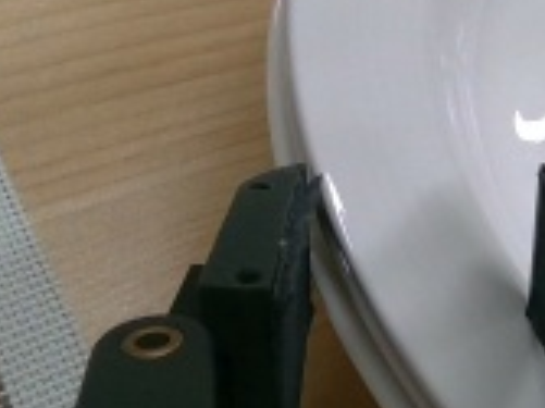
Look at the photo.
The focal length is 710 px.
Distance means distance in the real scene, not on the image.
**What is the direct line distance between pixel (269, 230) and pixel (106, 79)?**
My estimate is 9.6cm.

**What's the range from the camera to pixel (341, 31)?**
About 11.1cm from the camera.

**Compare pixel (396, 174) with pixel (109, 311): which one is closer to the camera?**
The closer one is pixel (396, 174).

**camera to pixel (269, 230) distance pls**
The camera is 8.0cm from pixel (269, 230).

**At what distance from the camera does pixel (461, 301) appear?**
Roughly 9.3cm.

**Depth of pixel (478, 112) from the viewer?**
15.6cm, roughly.

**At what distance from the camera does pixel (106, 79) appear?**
About 16.3cm from the camera.

